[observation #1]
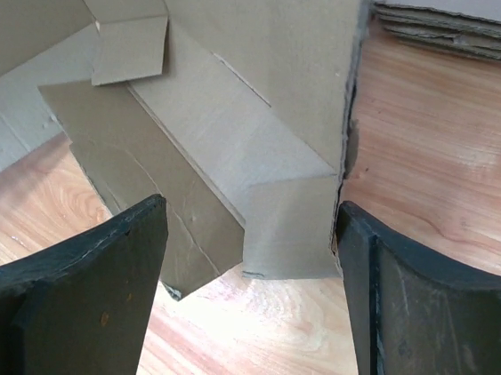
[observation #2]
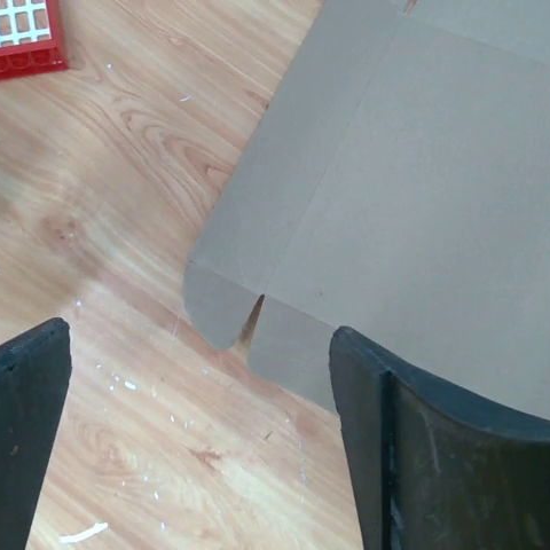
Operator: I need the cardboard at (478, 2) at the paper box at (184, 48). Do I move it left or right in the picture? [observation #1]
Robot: left
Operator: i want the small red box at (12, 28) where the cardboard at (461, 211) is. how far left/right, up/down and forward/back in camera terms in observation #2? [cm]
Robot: right 34.0cm, down 14.4cm, back 1.6cm
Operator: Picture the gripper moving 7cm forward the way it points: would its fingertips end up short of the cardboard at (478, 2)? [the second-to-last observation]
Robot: yes
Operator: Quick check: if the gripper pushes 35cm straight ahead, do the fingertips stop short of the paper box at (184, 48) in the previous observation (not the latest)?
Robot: no
